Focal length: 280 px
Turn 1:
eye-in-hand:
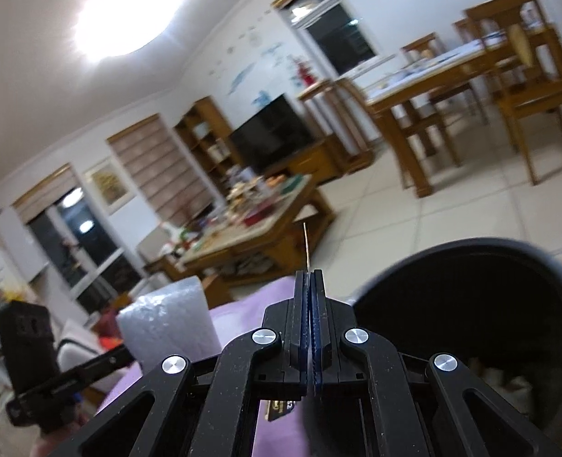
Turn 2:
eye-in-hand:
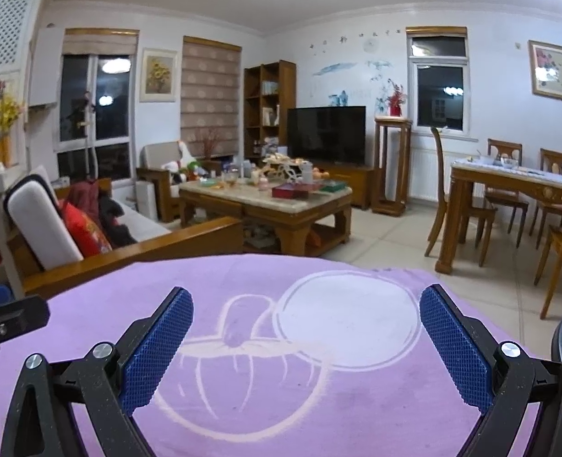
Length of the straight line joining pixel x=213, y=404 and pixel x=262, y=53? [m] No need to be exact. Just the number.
5.5
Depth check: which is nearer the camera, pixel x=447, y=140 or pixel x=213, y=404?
pixel x=213, y=404
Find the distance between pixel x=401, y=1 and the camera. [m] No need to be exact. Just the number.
2.7
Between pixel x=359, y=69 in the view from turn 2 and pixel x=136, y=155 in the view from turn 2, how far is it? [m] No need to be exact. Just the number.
3.4
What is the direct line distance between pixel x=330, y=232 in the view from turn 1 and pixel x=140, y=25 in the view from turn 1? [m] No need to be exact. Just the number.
3.0
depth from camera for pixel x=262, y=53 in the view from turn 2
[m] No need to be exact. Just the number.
4.6
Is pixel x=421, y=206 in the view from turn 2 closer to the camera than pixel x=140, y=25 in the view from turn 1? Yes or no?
no
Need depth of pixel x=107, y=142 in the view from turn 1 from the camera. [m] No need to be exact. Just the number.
3.8
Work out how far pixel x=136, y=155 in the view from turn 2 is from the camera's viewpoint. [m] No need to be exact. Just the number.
3.5
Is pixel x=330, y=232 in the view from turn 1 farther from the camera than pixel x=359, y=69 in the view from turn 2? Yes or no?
no
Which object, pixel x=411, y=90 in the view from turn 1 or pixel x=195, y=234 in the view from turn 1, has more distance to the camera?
pixel x=195, y=234 in the view from turn 1
